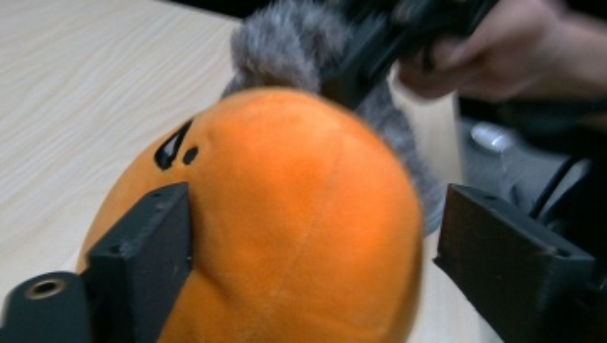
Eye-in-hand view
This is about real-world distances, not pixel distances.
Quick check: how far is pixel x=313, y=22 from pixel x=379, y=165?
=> 65 millimetres.
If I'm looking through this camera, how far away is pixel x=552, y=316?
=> 71 millimetres.
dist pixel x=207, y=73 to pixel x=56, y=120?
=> 145 millimetres.
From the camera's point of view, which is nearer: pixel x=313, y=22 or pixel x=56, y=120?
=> Pixel x=313, y=22.
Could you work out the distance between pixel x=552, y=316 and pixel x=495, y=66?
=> 182 millimetres.
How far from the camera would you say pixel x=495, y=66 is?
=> 217 millimetres.
